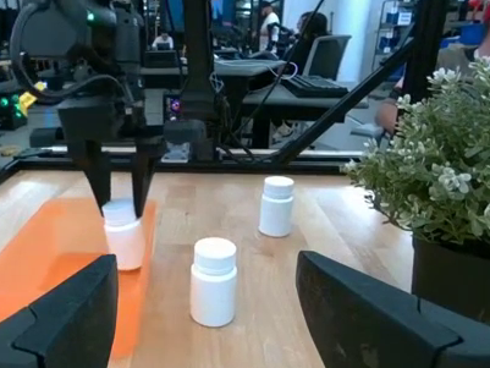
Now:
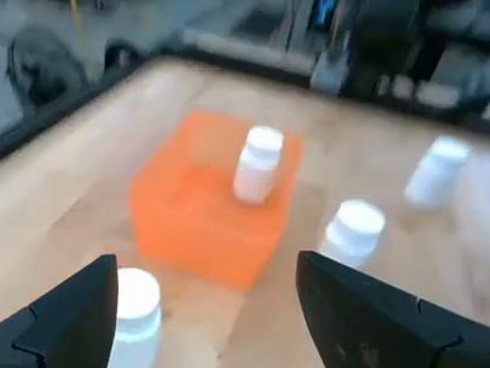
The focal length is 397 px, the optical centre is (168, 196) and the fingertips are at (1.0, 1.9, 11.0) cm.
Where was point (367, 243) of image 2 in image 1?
[227, 268]
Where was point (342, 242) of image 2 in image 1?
[205, 273]
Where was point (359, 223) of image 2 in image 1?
[213, 250]
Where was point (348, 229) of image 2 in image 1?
[206, 258]
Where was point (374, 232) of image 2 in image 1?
[228, 254]
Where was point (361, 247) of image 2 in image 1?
[221, 272]
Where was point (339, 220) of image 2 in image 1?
[197, 255]
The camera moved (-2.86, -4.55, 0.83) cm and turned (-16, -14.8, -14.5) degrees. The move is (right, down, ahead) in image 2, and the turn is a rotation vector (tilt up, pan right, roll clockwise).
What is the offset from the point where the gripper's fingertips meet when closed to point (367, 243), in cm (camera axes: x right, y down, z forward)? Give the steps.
Same point in image 1: (227, 268)
Lens distortion: small
With the camera's turn undone = (227, 268) rotated by (16, 14.8, 14.5) degrees = (329, 185)
Shift in y = 185 - 243 = -58 px
Pixels from centre = 185 - 196 = -11 px
Depth = (focal length * move down - pixels from centre * move ahead) / shift = (397 * (-4.55) - (-11) * 0.83) / (-58) = (-1806.35 - (-9.13)) / (-58) = -1797.22 / (-58) = 31.0 cm
Right of the camera: about 15.7 cm
Down from the camera: about 3.7 cm
From the fingertips = (right, down, depth) - fingertips = (15.7, 3.7, 31.0) - (1.0, 1.9, 11.0) = (14.7, 1.8, 20.0) cm
If I closed now, would that point be between the fingertips? no
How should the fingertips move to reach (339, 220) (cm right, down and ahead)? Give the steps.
Same point in image 1: (197, 255)
Lens distortion: small
With the camera's turn undone = (197, 255) rotated by (16, 14.8, 14.5) degrees = (301, 163)
Shift in y = 163 - 220 = -57 px
Pixels from centre = 163 - 196 = -33 px
Depth = (focal length * move down - pixels from centre * move ahead) / shift = (397 * (-4.55) - (-33) * 0.83) / (-57) = (-1806.35 - (-27.39)) / (-57) = -1778.96 / (-57) = 31.2 cm
Right of the camera = (x - centre x) * depth / focal length = (339 - 168) * 31.2 / 397 = 13.4 cm
Down from the camera = (y - centre y) * depth / focal length = (220 - 196) * 31.2 / 397 = 1.9 cm
From the fingertips = (right, down, depth) - fingertips = (13.4, 1.9, 31.2) - (1.0, 1.9, 11.0) = (12.4, 0.0, 20.2) cm
If I closed now, would that point be between the fingertips? no
